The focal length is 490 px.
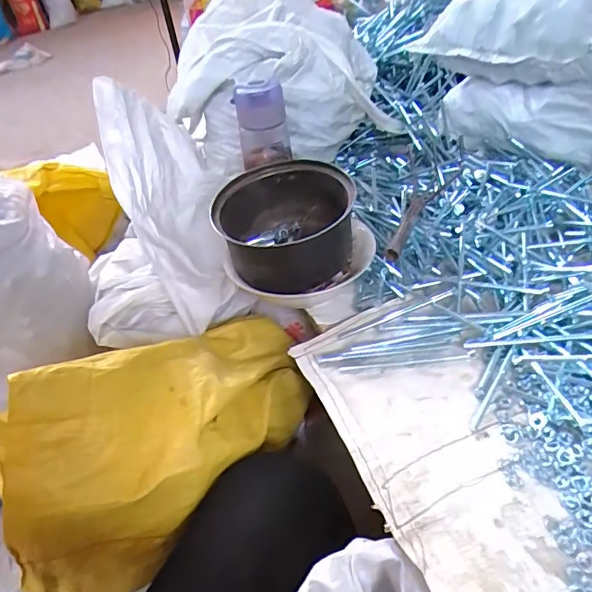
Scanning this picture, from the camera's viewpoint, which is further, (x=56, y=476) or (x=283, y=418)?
(x=283, y=418)

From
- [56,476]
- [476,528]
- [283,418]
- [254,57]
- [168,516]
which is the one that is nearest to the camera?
[476,528]

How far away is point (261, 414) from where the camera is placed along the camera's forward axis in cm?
56.3

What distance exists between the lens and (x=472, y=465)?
0.433 metres

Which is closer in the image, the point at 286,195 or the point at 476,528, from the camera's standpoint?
the point at 476,528

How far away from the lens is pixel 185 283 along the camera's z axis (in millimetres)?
639

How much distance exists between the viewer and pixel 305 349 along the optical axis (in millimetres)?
581

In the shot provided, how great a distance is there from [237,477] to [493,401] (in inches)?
11.00

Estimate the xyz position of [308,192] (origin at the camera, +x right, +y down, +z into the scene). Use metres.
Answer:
(0.017, -0.144, 0.676)

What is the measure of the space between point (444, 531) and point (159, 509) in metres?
0.279

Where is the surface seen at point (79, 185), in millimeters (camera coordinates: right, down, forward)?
(-386, -197, 869)

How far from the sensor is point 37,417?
43.4 cm

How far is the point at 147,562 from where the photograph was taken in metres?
0.511

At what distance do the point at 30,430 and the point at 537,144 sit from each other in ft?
2.651

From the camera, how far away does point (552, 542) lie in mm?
386

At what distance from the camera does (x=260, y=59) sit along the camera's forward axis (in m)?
0.822

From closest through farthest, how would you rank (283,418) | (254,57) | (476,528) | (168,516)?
(476,528), (168,516), (283,418), (254,57)

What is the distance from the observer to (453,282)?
599 millimetres

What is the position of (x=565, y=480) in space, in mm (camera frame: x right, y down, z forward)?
(232, 159, 421)

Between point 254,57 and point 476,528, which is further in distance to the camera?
point 254,57

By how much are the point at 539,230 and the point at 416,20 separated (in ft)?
2.381

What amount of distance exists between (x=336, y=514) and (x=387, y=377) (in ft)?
0.480

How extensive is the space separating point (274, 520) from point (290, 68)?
2.188ft
